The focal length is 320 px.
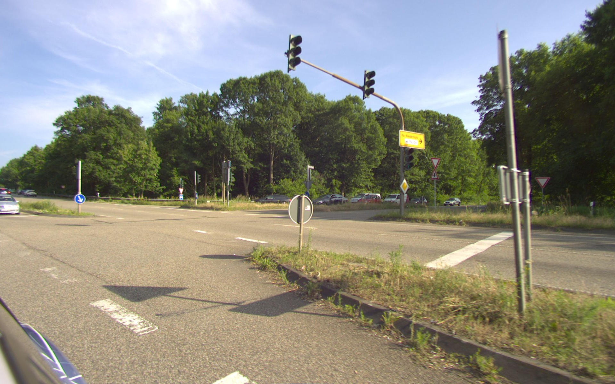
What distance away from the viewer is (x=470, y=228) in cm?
1225

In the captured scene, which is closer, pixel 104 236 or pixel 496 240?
pixel 496 240

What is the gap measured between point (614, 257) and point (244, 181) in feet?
198

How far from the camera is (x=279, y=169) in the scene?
6289 centimetres

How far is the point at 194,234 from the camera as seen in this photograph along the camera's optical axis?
11.3m

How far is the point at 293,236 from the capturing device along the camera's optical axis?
10.7 meters

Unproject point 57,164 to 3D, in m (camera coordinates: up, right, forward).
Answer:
(5.22, -49.68, 64.68)

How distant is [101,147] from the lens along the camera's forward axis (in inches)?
2208

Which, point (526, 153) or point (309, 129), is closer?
point (526, 153)

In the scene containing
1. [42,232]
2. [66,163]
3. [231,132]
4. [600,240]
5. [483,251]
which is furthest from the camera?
[66,163]

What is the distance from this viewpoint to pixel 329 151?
62.9 m

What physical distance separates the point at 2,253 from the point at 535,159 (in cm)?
3721

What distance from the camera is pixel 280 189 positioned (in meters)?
56.7

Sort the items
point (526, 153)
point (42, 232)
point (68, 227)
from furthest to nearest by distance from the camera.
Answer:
point (526, 153) → point (68, 227) → point (42, 232)

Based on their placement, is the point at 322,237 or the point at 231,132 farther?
the point at 231,132

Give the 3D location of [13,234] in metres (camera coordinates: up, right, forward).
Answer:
(-1.54, -10.52, 11.63)

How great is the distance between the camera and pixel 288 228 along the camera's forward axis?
12805 mm

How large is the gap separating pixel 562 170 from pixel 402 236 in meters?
22.3

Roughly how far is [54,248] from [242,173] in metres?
55.8

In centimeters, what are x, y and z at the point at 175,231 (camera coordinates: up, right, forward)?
(-149, -478, 1197)

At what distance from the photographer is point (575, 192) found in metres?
23.8

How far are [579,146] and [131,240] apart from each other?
2753cm

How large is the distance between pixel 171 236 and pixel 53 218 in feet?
44.5
